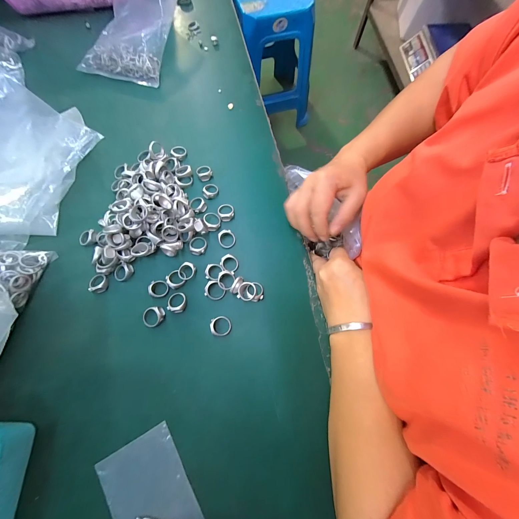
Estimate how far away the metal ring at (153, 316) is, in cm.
28.5
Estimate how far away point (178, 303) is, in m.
0.283
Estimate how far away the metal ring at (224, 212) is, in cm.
32.6
